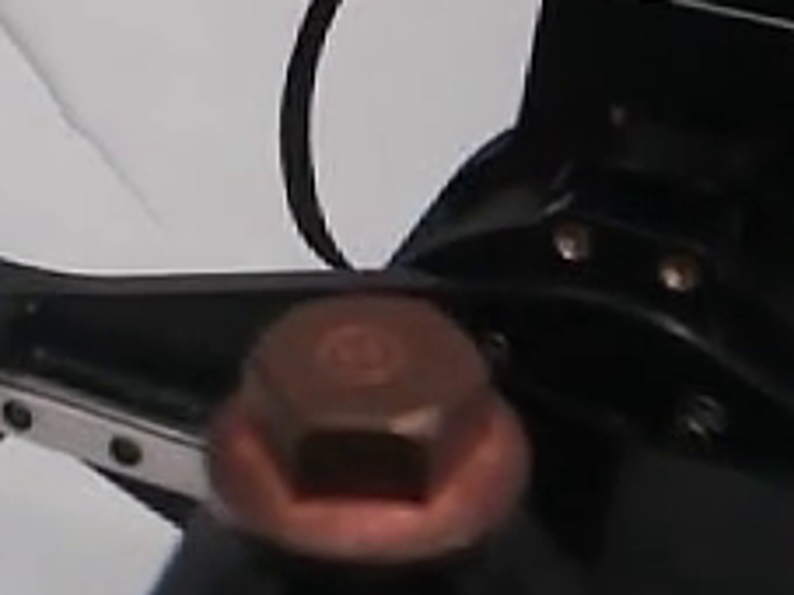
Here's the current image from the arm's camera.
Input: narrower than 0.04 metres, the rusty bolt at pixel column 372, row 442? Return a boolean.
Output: true
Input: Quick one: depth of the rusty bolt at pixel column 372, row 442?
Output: 0.09 metres
